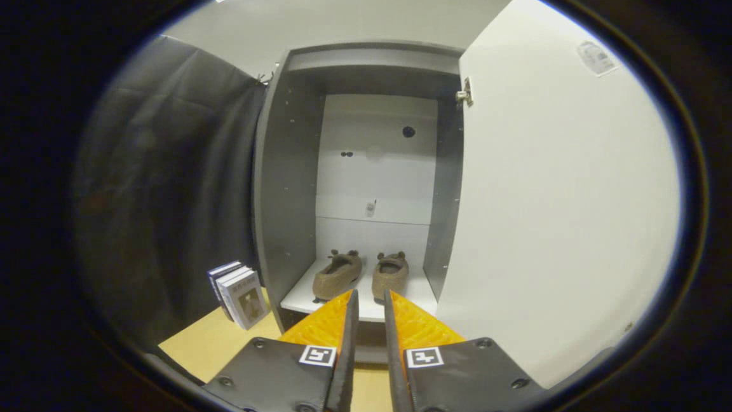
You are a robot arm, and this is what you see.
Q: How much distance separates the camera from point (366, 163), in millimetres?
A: 614 millimetres or so.
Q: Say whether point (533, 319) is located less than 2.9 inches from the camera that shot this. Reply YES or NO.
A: NO
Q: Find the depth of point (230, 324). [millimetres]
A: It's about 527 millimetres away.
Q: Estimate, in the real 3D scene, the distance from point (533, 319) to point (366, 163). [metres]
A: I'd say 0.585 metres.
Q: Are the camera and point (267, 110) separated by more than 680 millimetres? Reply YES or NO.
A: NO
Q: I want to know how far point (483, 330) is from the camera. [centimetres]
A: 18.3 centimetres.
